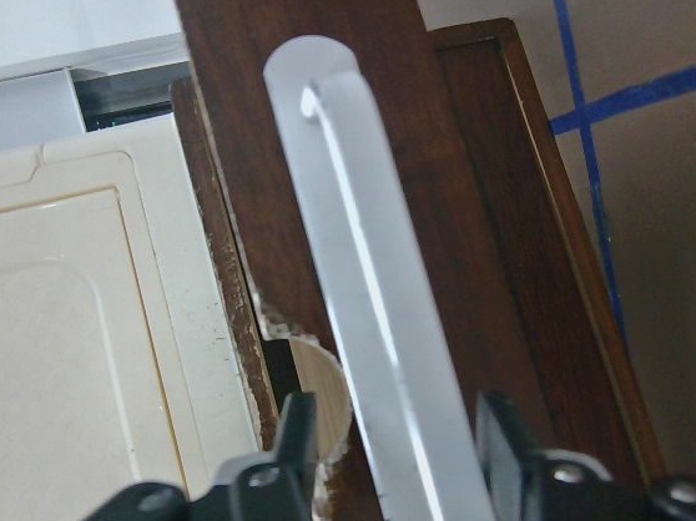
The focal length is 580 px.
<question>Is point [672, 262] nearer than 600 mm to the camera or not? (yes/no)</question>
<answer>yes</answer>
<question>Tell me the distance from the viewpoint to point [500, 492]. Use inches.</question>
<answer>Looks like 4.9 in.</answer>
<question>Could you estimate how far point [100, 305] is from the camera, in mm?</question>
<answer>305 mm, roughly.</answer>
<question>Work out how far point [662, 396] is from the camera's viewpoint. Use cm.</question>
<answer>About 30.4 cm.</answer>
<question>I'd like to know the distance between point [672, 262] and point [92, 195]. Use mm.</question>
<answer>The distance is about 294 mm.</answer>
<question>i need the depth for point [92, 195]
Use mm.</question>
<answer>It's roughly 315 mm from the lens.</answer>
